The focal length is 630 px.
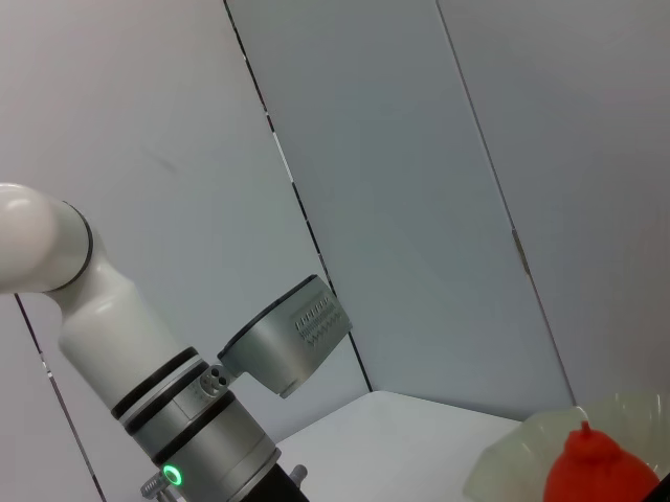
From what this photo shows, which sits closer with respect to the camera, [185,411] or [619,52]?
[185,411]

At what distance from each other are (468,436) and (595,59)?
42.3 cm

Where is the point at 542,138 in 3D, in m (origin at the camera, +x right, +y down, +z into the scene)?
(0.174, -0.099, 0.554)

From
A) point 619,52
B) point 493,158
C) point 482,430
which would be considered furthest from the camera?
point 482,430

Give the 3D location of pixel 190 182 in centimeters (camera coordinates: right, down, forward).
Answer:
(-21.6, -10.0, 90.2)

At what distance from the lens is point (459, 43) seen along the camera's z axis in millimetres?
596

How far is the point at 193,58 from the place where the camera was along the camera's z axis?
91.5cm

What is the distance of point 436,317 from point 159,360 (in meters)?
0.474

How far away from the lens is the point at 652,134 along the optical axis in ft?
1.541

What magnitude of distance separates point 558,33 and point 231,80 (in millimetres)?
552

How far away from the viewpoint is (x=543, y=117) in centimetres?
54.5

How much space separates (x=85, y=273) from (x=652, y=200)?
0.408 meters

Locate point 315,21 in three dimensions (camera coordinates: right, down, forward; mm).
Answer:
(-32, -282, 777)

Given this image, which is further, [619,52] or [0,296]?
[0,296]

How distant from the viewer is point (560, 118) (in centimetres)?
53.2

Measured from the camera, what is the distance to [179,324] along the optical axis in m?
0.887

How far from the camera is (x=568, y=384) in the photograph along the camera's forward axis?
63.5cm

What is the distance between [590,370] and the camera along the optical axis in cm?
60.3

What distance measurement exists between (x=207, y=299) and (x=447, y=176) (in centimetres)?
40.9

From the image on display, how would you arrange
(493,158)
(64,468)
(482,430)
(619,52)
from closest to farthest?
(619,52), (493,158), (482,430), (64,468)

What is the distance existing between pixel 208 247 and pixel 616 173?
57.5 centimetres

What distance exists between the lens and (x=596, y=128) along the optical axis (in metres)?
0.507

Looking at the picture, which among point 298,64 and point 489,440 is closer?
point 489,440
